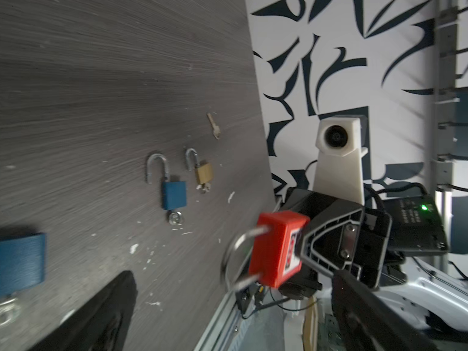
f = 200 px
Q1. Pretend the robot grabs the blue padlock located at column 4, row 267 and brings it to the brass padlock located at column 204, row 173. Does the gripper carry it left or right in the frame?
A1. Right

Q2. relative to the camera, is the blue padlock located at column 4, row 267 farther or closer than the loose key?
A2. Closer

Q3. In image coordinates, is the blue padlock located at column 4, row 267 located right or left of the loose key?
A3. Left

Q4. Taking the loose key as the starting point, is the blue padlock located at column 4, row 267 up or down in the frame?
A4. Down

Q5. which way does the brass padlock located at column 204, row 173 move in the image to get to the blue padlock located at column 4, row 267, up or down?
A5. Down

Q6. If the gripper picked up the blue padlock located at column 4, row 267, would it bring it closer to the camera or farther from the camera to place it at the brass padlock located at column 204, row 173?
A6. Farther

